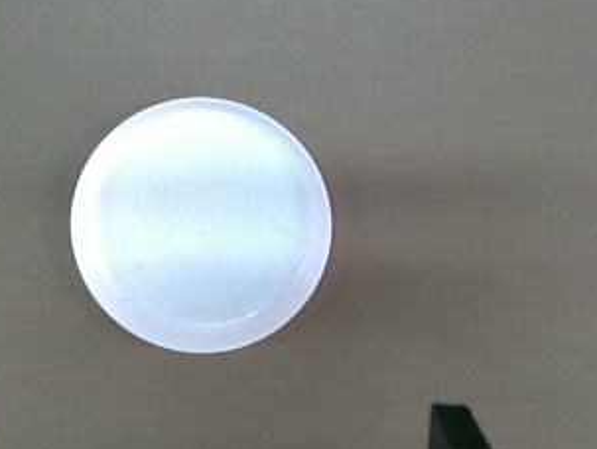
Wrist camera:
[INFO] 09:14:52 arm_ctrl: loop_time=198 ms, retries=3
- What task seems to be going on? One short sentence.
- The gripper seems to be positioned over a plate, perhaps to pick it up.
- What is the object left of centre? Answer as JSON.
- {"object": "plate"}
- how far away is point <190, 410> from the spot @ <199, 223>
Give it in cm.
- Approximately 14.6 cm.
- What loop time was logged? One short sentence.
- The logged loop time was 198 ms.
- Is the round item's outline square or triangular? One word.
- Circular
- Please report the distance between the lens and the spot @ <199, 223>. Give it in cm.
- Approximately 55.6 cm.
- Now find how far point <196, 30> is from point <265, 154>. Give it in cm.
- Approximately 10.1 cm.
